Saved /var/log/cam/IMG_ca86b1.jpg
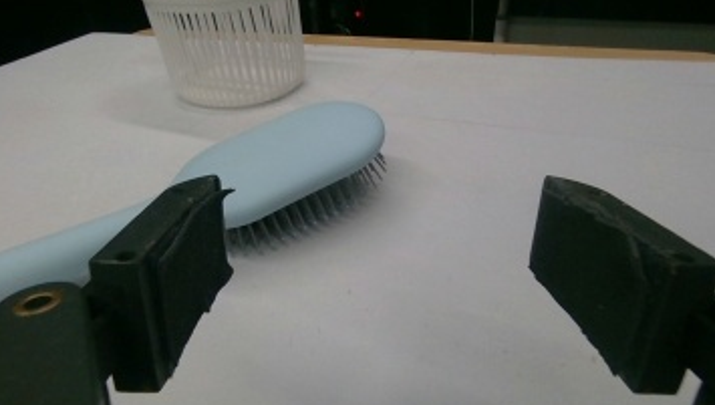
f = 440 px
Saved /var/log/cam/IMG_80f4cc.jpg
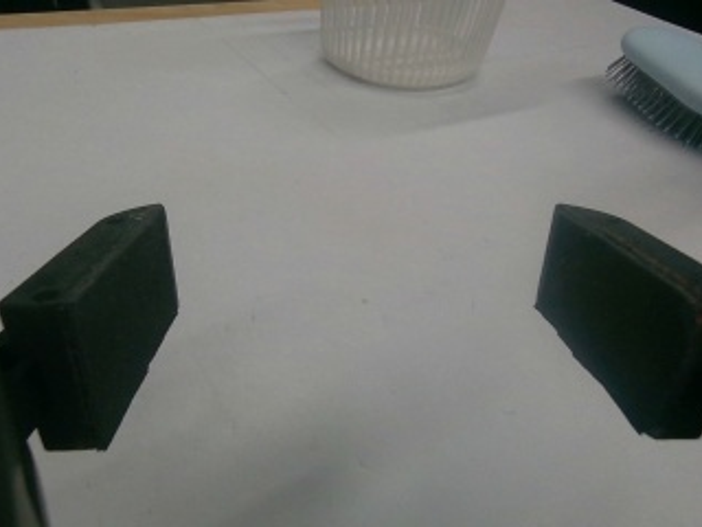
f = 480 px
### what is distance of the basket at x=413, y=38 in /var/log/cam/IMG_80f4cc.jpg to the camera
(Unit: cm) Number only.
30.4

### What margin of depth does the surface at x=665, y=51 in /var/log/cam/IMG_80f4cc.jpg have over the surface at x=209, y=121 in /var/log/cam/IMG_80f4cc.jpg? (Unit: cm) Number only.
7.5

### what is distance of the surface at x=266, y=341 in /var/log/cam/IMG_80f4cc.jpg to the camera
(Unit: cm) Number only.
16.1

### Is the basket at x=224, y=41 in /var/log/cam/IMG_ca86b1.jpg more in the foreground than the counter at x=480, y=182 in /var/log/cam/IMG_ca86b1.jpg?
No.

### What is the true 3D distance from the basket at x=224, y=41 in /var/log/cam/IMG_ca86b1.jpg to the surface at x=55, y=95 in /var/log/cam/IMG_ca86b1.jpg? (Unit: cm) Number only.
23.2

